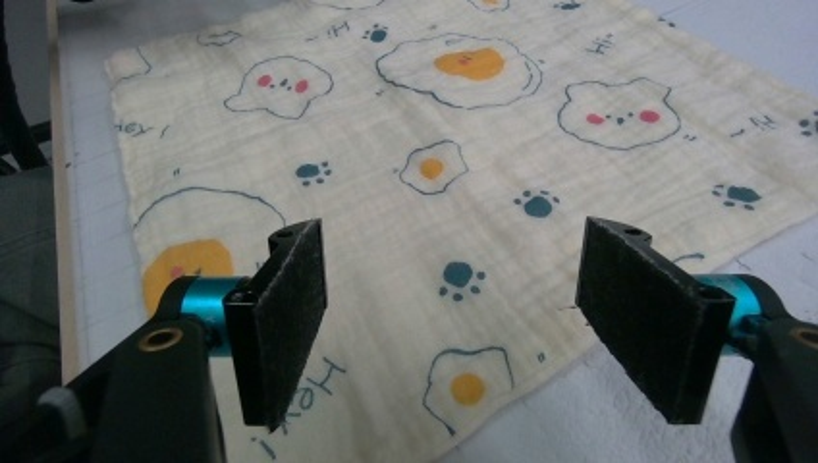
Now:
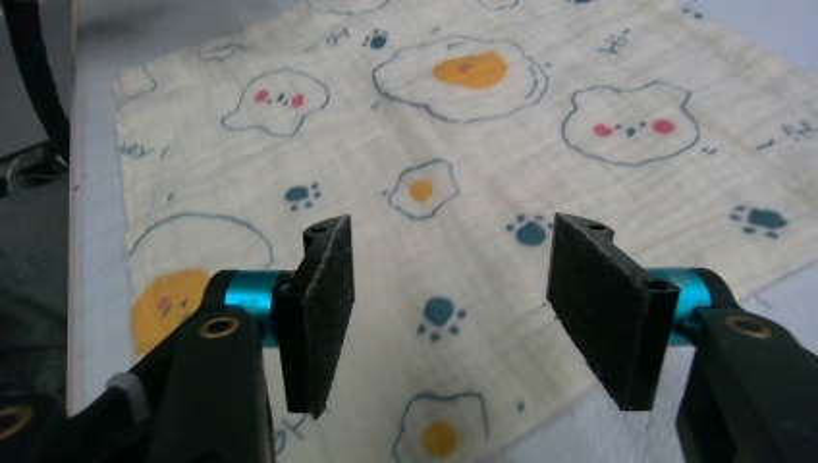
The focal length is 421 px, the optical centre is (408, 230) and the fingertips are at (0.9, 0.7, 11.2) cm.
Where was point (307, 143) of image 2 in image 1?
[314, 125]
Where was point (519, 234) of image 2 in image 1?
[528, 207]
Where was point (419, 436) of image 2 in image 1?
[448, 388]
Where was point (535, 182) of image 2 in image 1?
[537, 162]
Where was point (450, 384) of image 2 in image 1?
[474, 340]
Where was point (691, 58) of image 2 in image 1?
[668, 60]
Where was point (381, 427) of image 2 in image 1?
[410, 381]
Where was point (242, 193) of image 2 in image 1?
[251, 170]
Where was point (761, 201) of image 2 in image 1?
[737, 180]
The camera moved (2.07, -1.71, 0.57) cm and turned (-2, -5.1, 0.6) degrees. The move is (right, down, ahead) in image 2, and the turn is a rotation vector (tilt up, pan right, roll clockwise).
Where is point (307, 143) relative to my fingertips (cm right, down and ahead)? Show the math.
Match in image 1: (314, 125)
Lens distortion: small
Without the rotation = (314, 125) rotated by (2, 5.1, -0.6) degrees = (351, 112)
Disparity in x = 351 − 307 = 44 px
Pixels from centre = 351 − 408 = -57 px
Depth = (focal length × move right − pixels from centre × move ahead) / disparity = (421 × 2.07 − (-57) × 0.57) / 44 = (871.47 − (-32.49)) / 44 = 903.96 / 44 = 20.5 cm
Right of the camera = (x − centre x) × depth / focal length = (307 − 408) × 20.5 / 421 = -4.9 cm
Down from the camera = (y − centre y) × depth / focal length = (143 − 230) × 20.5 / 421 = -4.2 cm
Offset = (right, down, depth) − fingertips = (-4.9, -4.2, 20.5) − (0.9, 0.7, 11.2) = (-5.8, -4.9, 9.3) cm
Is that point where the fingertips would close? no
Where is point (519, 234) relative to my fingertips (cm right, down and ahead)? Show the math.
Match in image 1: (528, 207)
Lens distortion: small
Without the rotation = (528, 207) rotated by (2, 5.1, -0.6) degrees = (570, 190)
Disparity in x = 570 − 519 = 51 px
Pixels from centre = 570 − 408 = 162 px
Depth = (focal length × move right − pixels from centre × move ahead) / disparity = (421 × 2.07 − 162 × 0.57) / 51 = (871.47 − 92.34) / 51 = 779.13 / 51 = 15.3 cm
Right of the camera = (x − centre x) × depth / focal length = (519 − 408) × 15.3 / 421 = 4.0 cm
Down from the camera = (y − centre y) × depth / focal length = (234 − 230) × 15.3 / 421 = 0.1 cm
Offset = (right, down, depth) − fingertips = (4.0, 0.1, 15.3) − (0.9, 0.7, 11.2) = (3.1, -0.6, 4.1) cm
Is that point where the fingertips would close? no
